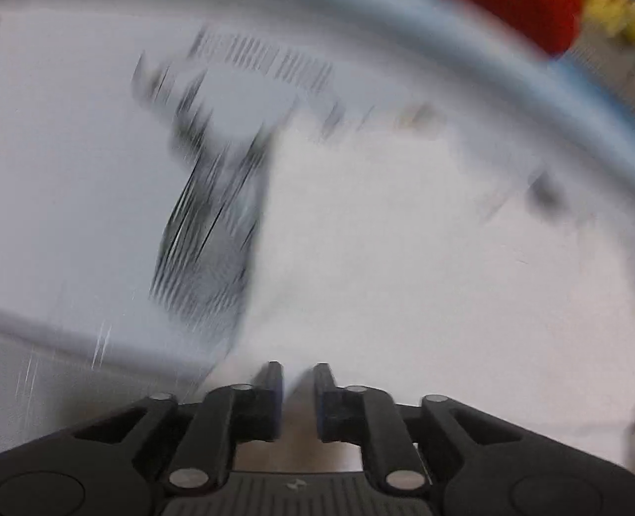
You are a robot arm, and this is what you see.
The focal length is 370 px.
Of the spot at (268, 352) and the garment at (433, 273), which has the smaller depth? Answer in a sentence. The nearer to the camera, of the spot at (268, 352) and the garment at (433, 273), is the spot at (268, 352).
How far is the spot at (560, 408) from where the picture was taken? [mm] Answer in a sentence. The spot at (560, 408) is at a depth of 216 millimetres.
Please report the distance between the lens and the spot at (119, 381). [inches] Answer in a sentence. The distance from the camera to the spot at (119, 381) is 6.0 inches.
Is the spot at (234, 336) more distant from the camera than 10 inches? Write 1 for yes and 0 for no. 0
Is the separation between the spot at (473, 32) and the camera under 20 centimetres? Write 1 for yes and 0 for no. 0
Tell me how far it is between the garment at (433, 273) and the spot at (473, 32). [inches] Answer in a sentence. Between the garment at (433, 273) and the spot at (473, 32), the distance is 17.6 inches.
